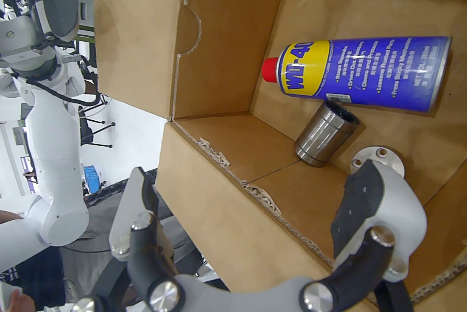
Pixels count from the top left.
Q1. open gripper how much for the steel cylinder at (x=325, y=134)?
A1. 4.8 cm.

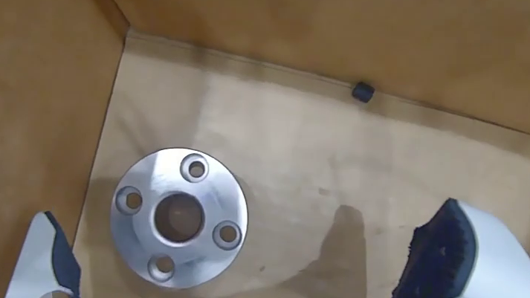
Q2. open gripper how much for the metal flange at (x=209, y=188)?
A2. 6.0 cm.

